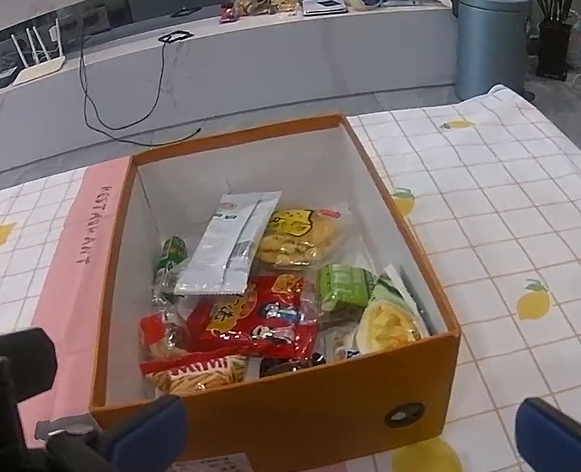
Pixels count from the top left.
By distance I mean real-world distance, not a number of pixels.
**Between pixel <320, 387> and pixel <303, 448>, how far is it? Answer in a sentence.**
I get 7 cm.

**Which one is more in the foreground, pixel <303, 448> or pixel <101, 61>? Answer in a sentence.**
Pixel <303, 448> is nearer.

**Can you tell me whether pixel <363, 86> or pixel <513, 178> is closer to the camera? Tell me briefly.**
Going with pixel <513, 178>.

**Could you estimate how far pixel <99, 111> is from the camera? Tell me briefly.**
Depth: 163 cm.

